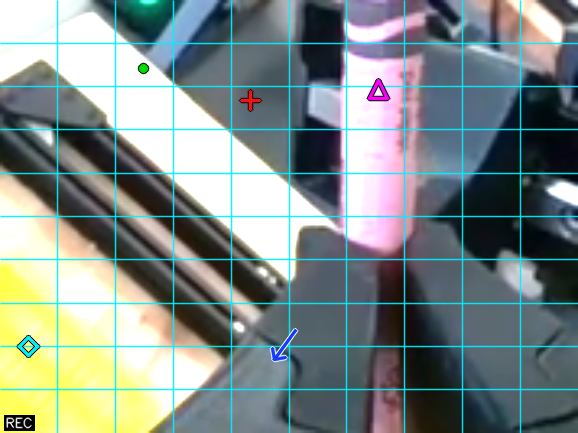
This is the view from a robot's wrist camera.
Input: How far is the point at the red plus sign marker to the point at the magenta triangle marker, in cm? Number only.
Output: 188.6
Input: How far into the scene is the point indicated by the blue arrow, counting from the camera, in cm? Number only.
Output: 7.1
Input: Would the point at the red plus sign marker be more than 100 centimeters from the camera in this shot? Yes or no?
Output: Yes
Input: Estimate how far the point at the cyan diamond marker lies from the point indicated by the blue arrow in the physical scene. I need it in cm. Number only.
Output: 38.3
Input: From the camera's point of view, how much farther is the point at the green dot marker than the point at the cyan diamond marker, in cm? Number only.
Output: 23.9
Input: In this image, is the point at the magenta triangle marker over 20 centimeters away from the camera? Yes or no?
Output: No
